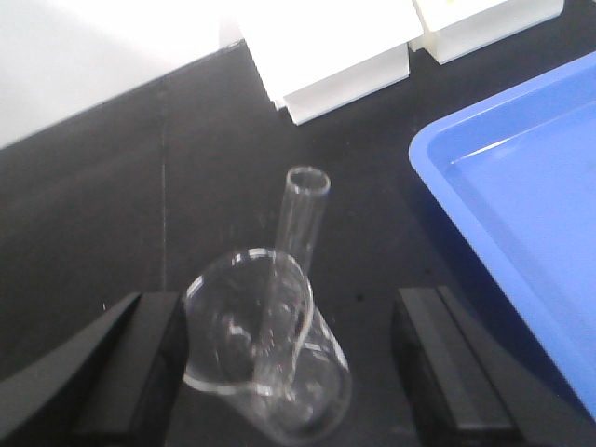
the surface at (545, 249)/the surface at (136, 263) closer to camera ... the surface at (545, 249)
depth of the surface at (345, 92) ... 465 millimetres
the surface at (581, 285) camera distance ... 269 millimetres
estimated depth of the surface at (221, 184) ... 465 millimetres
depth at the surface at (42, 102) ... 695 millimetres
